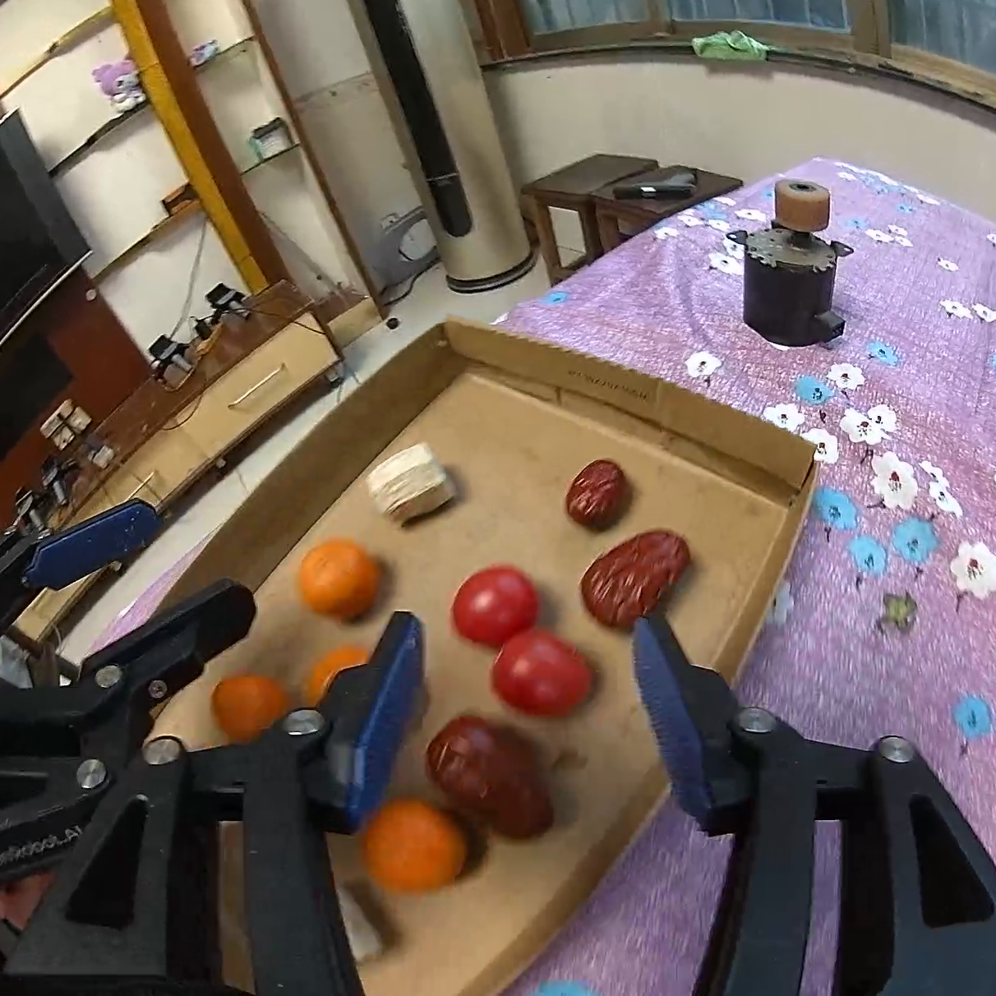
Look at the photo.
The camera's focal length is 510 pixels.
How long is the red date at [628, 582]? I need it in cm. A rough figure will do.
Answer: 4 cm.
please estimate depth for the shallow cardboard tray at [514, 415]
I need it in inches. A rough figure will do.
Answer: 10 in.
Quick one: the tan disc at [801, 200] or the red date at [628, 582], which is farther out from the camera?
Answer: The tan disc.
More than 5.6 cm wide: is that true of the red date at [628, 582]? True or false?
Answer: False.
